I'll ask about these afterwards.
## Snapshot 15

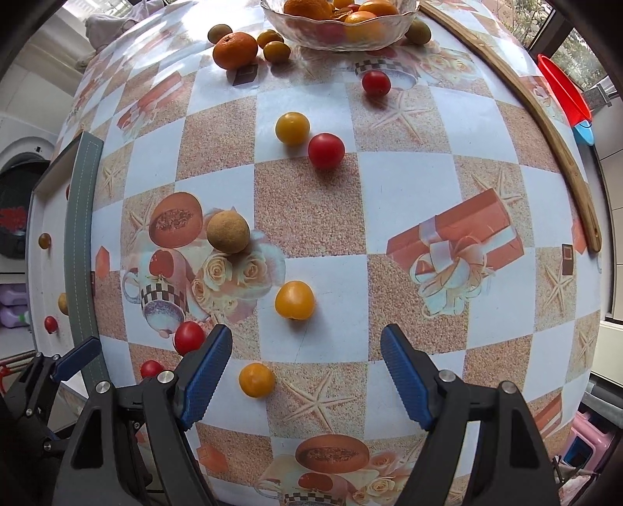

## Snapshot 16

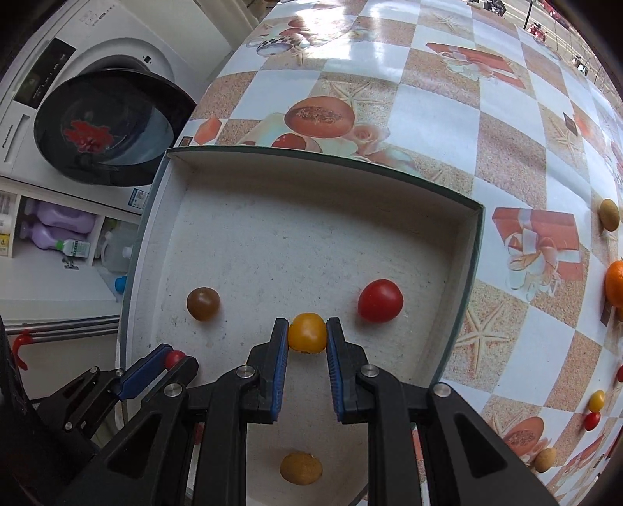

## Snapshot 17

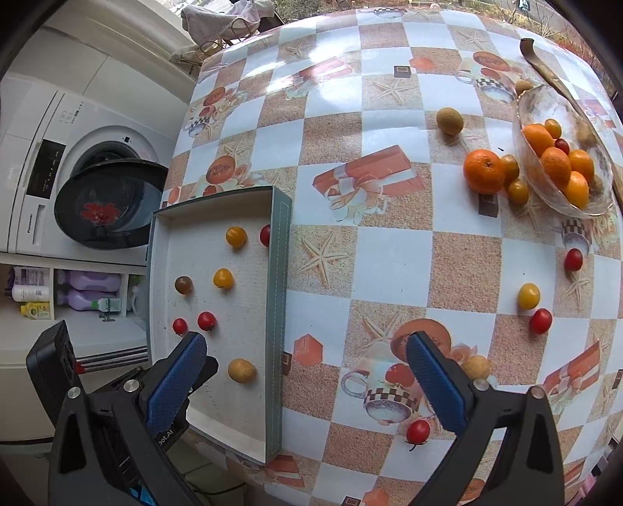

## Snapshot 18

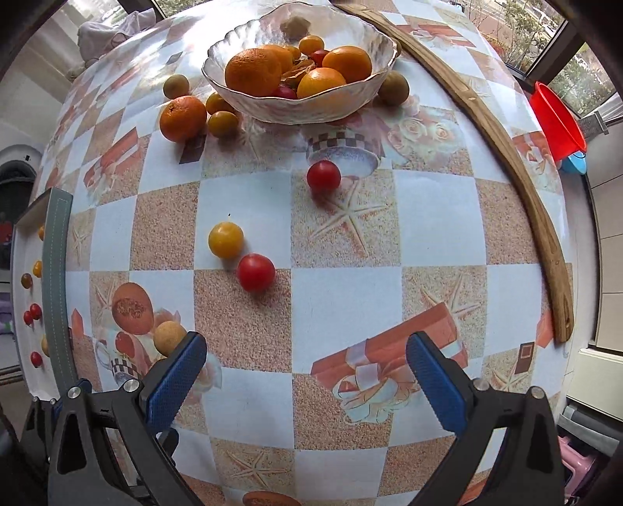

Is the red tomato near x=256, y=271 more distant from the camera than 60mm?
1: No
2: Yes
2: Yes
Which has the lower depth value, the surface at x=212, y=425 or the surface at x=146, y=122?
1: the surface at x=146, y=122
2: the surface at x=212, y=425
2: the surface at x=212, y=425
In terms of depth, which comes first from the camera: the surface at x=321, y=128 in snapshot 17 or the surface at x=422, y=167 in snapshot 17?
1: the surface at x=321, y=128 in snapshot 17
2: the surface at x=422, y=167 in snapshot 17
2: the surface at x=422, y=167 in snapshot 17
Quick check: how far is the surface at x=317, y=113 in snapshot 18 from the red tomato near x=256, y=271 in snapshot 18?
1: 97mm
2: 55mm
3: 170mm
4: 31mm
1: 97mm
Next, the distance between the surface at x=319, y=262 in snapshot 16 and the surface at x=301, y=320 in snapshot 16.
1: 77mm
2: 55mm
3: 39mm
3: 39mm
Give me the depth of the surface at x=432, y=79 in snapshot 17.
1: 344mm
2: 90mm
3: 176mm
3: 176mm
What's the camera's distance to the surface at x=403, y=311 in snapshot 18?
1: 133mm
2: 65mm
1: 133mm
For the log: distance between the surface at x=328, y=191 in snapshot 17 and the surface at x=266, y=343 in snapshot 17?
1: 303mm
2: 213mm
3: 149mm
3: 149mm
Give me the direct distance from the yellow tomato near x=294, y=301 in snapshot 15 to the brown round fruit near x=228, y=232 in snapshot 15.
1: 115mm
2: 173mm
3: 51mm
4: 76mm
3: 51mm
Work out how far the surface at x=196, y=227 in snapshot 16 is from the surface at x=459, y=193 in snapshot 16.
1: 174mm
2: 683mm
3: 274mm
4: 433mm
1: 174mm
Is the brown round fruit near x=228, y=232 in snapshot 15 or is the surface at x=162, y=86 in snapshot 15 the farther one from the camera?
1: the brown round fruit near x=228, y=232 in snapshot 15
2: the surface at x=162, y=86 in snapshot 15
2: the surface at x=162, y=86 in snapshot 15
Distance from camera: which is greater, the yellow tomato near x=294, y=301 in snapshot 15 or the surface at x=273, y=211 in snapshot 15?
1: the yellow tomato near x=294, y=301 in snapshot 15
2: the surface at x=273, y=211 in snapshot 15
2: the surface at x=273, y=211 in snapshot 15
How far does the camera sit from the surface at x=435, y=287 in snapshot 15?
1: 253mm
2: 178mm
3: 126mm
3: 126mm
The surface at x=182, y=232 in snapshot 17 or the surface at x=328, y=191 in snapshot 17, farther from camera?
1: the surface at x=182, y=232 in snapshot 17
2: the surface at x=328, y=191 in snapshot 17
1: the surface at x=182, y=232 in snapshot 17
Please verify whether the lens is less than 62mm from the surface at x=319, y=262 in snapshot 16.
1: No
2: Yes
1: No
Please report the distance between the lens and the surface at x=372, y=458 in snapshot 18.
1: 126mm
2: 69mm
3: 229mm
1: 126mm
